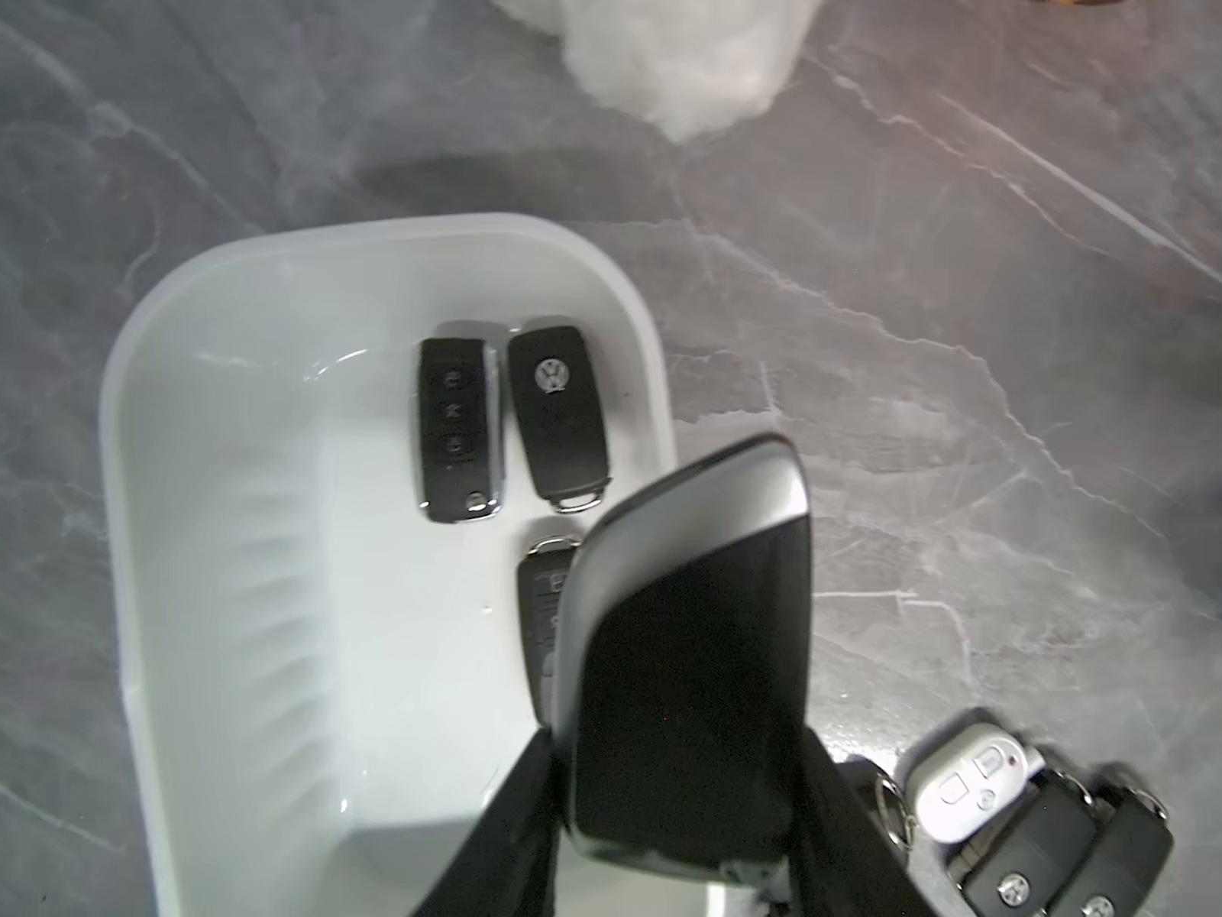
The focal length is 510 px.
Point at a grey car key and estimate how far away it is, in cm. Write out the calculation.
Pixel: (1044, 842)
Endpoints: (1004, 831), (1066, 878)
Apparent span = sqrt((1066 - 1004)**2 + (878 - 831)**2) = 78 px
Real span ~ 3.2 cm
Depth = focal length * real span / apparent span = 510 * 3.2 / 78 = 20.9 cm
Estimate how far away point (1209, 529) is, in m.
0.240
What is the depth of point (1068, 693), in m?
0.234
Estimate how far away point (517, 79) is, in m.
0.222
